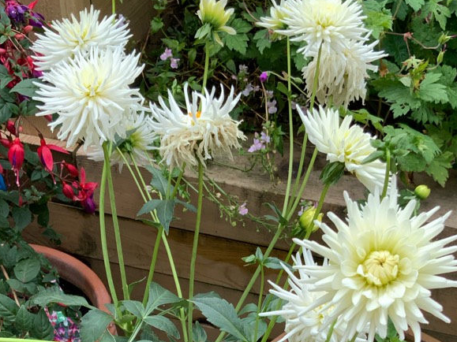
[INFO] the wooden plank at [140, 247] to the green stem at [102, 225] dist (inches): 20
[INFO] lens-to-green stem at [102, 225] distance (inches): 40
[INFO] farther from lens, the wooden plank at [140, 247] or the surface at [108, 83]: wooden plank at [140, 247]
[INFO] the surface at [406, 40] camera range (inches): 55
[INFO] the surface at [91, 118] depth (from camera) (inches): 37
